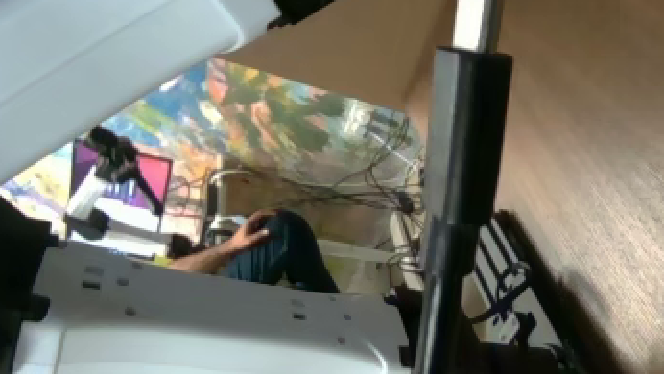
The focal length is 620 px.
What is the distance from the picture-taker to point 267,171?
295.9 cm

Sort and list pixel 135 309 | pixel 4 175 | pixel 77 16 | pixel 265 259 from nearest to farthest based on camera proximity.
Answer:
pixel 77 16 < pixel 4 175 < pixel 135 309 < pixel 265 259

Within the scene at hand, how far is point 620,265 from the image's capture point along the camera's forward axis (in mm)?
430

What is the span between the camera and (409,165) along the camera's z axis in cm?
299.5

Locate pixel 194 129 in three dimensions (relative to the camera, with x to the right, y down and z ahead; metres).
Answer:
(-0.582, -0.248, 2.859)

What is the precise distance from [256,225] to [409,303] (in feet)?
5.55

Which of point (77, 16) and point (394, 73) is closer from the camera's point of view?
point (77, 16)

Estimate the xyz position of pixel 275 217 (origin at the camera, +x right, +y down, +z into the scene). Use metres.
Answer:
(-0.172, 0.100, 2.043)

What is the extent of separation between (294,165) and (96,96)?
273.8 cm

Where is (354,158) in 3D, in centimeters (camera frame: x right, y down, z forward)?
(11.6, -13.5, 300.0)

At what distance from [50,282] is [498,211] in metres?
0.41

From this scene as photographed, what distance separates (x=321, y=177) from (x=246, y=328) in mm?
2690

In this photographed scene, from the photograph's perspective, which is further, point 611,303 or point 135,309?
point 611,303

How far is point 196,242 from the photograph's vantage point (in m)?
2.59

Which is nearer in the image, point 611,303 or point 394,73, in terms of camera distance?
point 611,303

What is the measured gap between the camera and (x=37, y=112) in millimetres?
250

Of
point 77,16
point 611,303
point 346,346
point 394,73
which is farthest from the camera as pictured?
point 394,73

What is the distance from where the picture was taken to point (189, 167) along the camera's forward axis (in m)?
2.92

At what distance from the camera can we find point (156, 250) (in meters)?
2.44

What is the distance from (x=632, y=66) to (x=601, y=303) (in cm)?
18.8

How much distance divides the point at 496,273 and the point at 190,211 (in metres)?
2.35

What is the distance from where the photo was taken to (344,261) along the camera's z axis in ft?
8.46

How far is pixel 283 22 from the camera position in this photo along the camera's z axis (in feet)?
0.77
